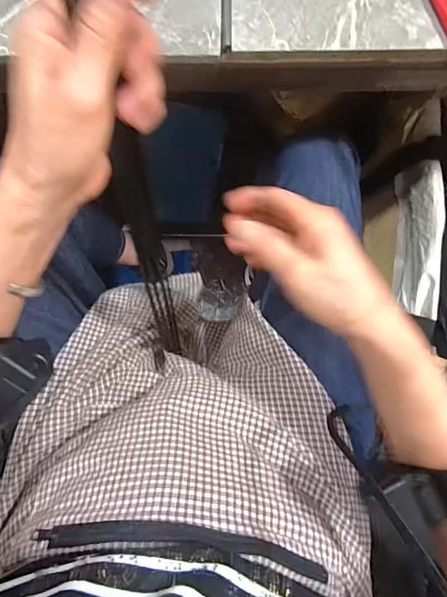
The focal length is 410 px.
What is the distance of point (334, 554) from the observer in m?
0.344

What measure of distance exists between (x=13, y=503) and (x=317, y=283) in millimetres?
347

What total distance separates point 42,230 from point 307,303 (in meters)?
0.174

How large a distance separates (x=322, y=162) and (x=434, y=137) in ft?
0.721

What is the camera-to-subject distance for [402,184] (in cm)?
59.2

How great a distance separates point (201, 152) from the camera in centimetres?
107.8

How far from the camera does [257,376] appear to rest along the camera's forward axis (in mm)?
442

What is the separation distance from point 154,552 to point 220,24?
405mm

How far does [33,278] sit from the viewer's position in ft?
0.867

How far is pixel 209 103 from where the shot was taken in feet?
3.365

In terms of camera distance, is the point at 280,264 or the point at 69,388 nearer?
the point at 280,264

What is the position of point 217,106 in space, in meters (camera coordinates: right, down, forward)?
(-0.015, -0.513, 1.041)

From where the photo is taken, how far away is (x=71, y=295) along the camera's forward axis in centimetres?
48.1

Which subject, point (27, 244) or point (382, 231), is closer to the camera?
point (27, 244)

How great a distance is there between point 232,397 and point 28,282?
0.223 meters

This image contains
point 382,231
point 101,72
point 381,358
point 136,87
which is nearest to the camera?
point 101,72

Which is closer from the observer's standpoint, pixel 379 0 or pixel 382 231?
pixel 379 0

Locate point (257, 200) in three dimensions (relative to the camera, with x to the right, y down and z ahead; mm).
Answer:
(26, -75, 302)

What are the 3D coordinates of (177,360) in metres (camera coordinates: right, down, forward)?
(-0.050, 0.065, 0.455)

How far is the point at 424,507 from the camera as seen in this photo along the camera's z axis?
0.286 m

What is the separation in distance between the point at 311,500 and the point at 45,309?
1.095 ft

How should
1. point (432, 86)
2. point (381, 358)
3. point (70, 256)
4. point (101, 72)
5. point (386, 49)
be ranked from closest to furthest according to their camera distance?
point (101, 72)
point (381, 358)
point (386, 49)
point (432, 86)
point (70, 256)

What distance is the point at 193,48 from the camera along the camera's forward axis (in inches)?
13.15
